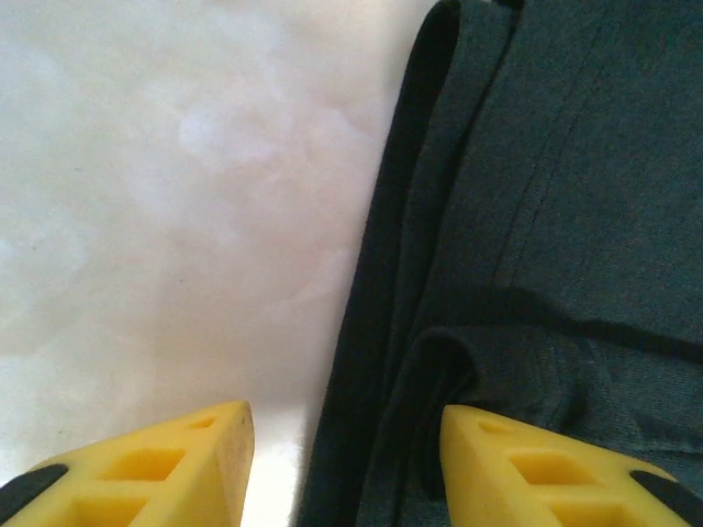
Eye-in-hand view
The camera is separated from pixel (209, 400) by 94 mm.
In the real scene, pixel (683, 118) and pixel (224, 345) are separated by 128 mm, point to point.
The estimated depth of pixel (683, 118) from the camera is 111 mm.
